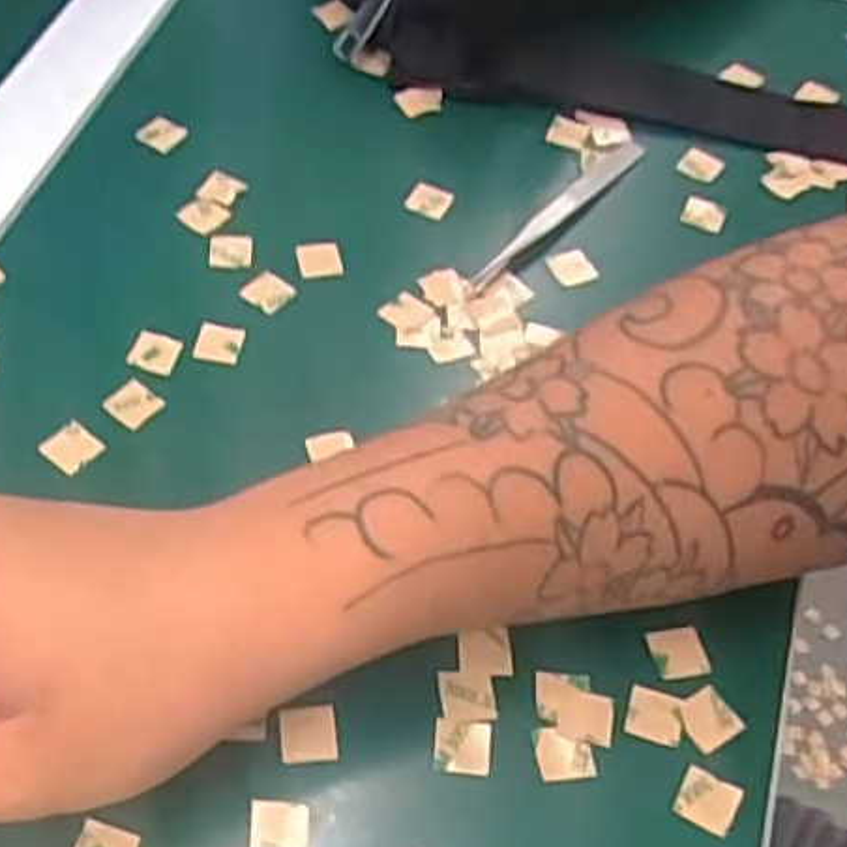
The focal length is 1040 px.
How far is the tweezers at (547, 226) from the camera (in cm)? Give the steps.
Edges: (476, 292), (635, 142)
True size across the view ≈ 8.3 cm
Apparent size = √((635 - 476)² + (292 - 142)²) = 219 px
Distance = focal length · true size / apparent size = 1040 · 8.3 / 219 = 39.4 cm
